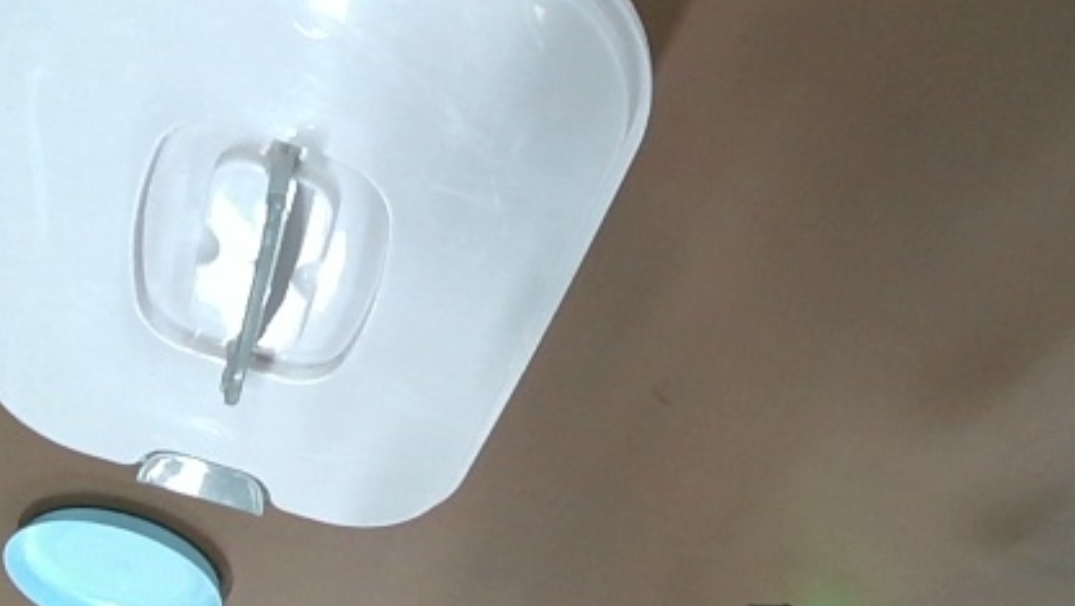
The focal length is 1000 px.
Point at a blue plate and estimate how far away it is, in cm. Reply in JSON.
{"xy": [88, 563], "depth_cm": 84.5}
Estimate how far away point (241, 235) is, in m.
0.397
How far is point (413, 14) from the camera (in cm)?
32.4
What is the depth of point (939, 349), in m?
0.607
